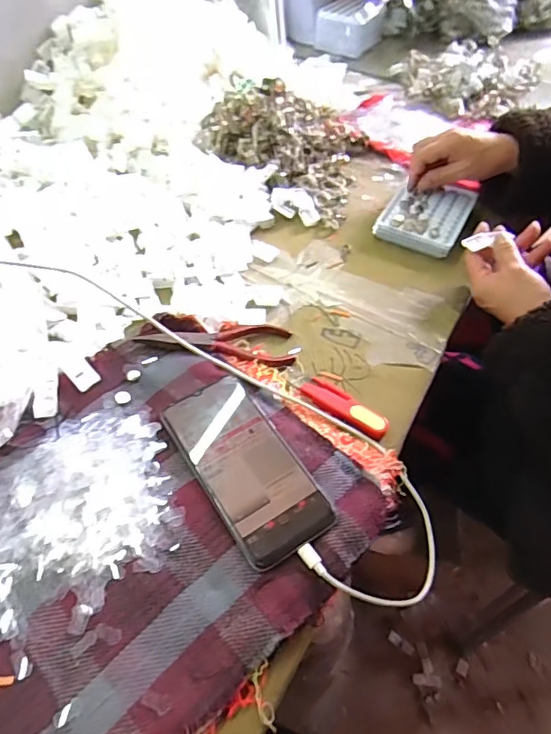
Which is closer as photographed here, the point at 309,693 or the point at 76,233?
the point at 76,233

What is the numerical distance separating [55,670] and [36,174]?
1.947 feet

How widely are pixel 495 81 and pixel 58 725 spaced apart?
1.012m

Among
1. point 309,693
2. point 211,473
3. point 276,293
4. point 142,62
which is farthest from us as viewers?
point 309,693

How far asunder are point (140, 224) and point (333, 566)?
1.480 ft

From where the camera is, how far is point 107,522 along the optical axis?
0.377m

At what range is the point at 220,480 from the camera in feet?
1.302

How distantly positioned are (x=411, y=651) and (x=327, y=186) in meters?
0.893

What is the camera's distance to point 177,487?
39.8 centimetres

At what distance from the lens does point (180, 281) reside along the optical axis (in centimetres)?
55.4

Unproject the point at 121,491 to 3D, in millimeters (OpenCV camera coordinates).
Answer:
(-118, 96, 391)

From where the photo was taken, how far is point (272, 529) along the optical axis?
373 millimetres

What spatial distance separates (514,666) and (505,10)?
1.297m

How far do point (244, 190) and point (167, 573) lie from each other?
0.456m

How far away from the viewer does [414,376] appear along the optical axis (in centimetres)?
49.7

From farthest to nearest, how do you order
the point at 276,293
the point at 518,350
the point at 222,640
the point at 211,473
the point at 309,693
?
the point at 309,693
the point at 276,293
the point at 518,350
the point at 211,473
the point at 222,640

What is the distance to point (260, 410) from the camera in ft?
1.445

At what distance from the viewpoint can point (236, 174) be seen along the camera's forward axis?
642 mm

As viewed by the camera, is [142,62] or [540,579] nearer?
[540,579]

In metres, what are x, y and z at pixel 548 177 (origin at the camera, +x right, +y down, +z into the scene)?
(0.336, -0.233, 0.628)

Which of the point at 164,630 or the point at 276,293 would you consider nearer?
the point at 164,630

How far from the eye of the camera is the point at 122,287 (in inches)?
21.54

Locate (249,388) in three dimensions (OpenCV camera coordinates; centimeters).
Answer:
(-2.3, 1.9, 45.7)
